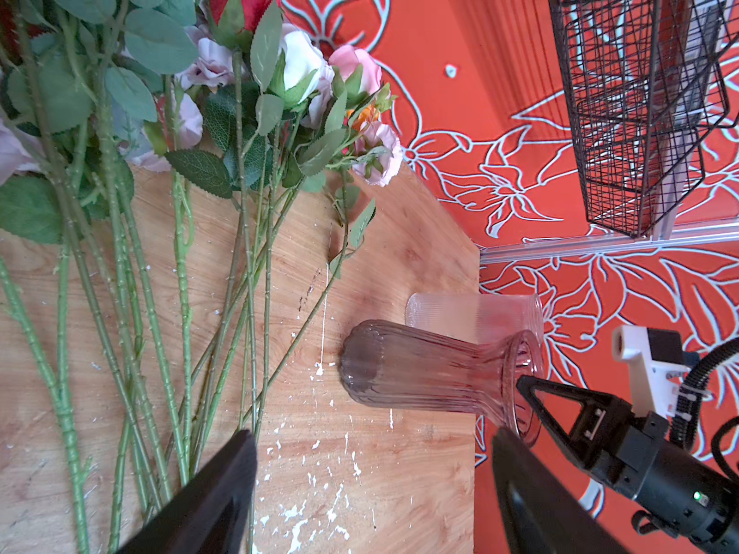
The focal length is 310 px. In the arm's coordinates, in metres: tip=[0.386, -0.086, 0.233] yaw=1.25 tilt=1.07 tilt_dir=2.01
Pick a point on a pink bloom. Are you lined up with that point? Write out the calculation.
Pink bloom: pixel (348, 56)
Spot straight below the gripper: (369, 445)
Offset right in the image ≈ 0.141 m, ignoring height (the point only appears left of the landing spot because of the viewpoint)
Offset up in the image ≈ 0.306 m
Image right, in the arm's axes = (cos(yaw), sin(yaw)) = (cos(1.25), sin(1.25)) = (0.315, 0.949)
Image up, in the arm's axes = (-sin(yaw), cos(yaw)) = (-0.949, 0.315)
Move = offset right × image right + offset up × image up = 0.141 × (0.315, 0.949) + 0.306 × (-0.949, 0.315) = (-0.246, 0.230) m
Target = tip + move = (0.386, -0.086) + (-0.246, 0.230) = (0.140, 0.144) m
Distance to move = √((-0.246)² + 0.230²) = 0.337 m
Lined up (within 0.02 m)? 0.337 ≥ 0.02, so no
